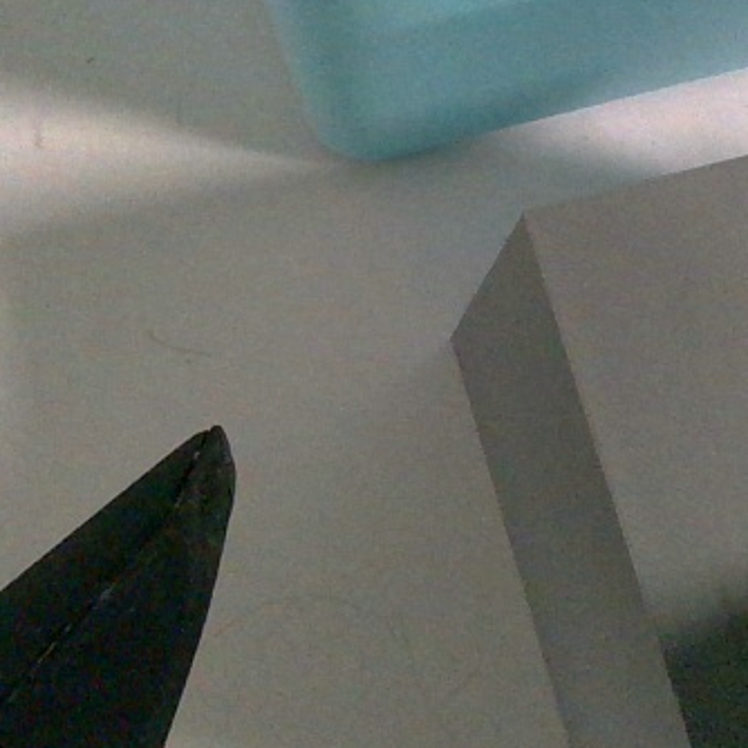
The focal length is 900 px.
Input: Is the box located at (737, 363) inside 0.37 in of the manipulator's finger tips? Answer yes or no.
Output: No.
